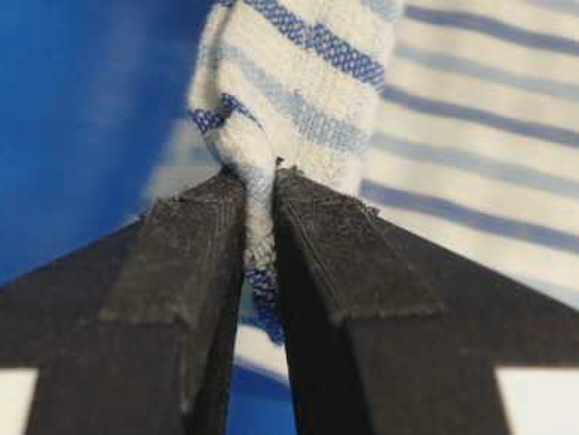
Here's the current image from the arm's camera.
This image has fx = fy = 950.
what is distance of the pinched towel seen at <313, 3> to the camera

177 mm

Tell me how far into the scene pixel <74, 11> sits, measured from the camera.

264 mm

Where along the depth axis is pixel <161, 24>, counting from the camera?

261 mm

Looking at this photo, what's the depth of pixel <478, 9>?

260 mm

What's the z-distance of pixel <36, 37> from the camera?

261 mm

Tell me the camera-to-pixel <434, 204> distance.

239 mm

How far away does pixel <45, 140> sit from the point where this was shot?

249 mm

